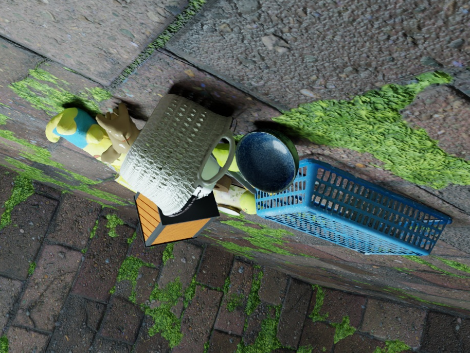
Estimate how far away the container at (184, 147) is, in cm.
81.6
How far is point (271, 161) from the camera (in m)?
0.776
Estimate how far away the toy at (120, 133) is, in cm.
93.1
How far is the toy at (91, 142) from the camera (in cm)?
106.8
